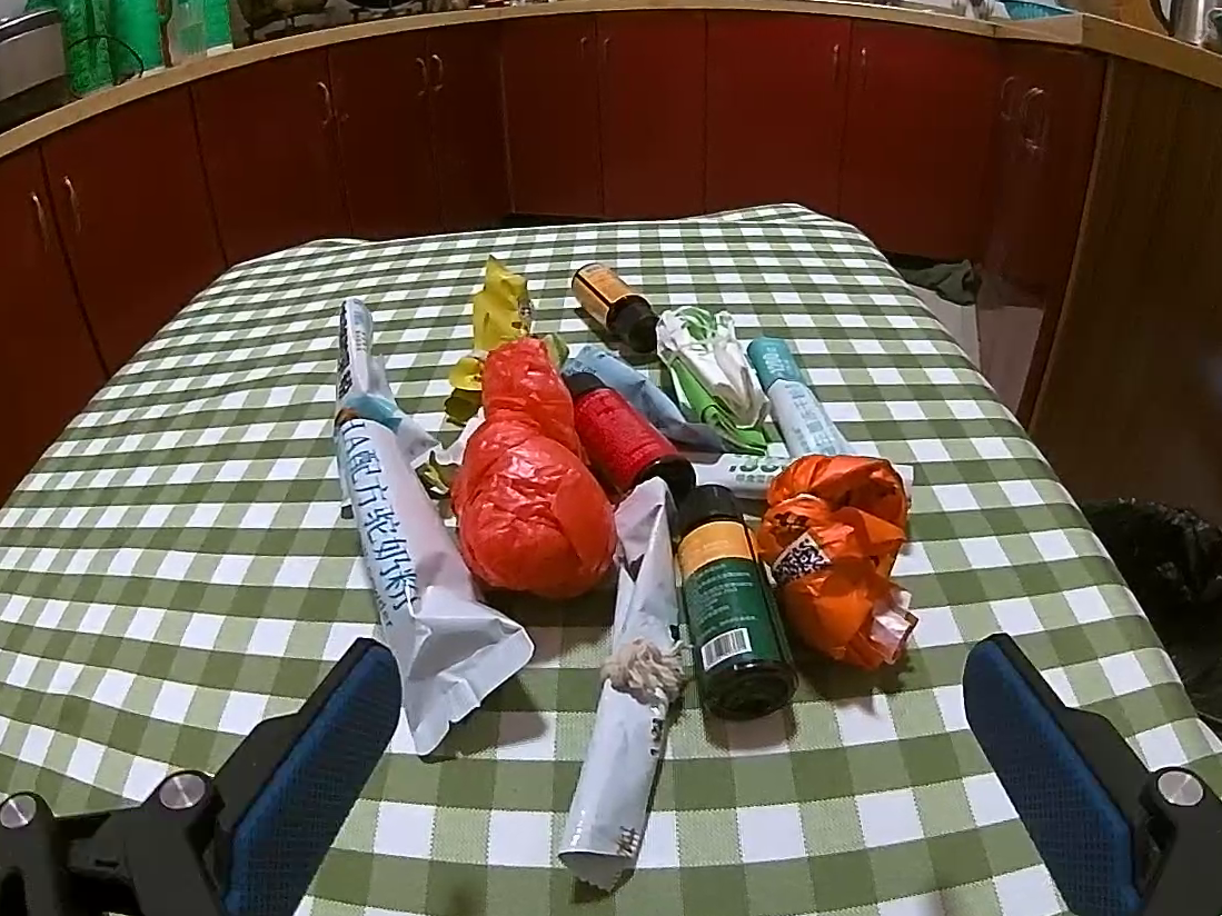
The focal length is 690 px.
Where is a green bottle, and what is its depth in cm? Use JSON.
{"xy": [734, 613], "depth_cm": 16.2}
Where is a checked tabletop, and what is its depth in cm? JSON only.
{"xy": [161, 558], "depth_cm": 20.1}
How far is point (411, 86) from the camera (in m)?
1.49
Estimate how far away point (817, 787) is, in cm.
14.7
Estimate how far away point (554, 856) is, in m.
0.13
